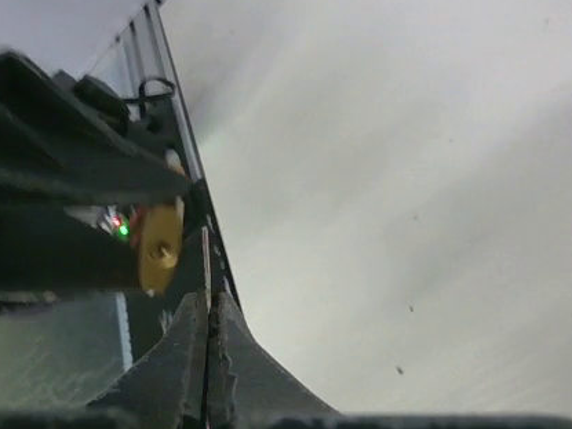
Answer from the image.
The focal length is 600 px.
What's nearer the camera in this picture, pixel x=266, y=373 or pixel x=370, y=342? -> Pixel x=266, y=373
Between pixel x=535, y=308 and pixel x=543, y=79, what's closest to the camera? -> Pixel x=535, y=308
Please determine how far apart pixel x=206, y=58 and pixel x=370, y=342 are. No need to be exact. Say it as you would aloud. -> Fifteen inches
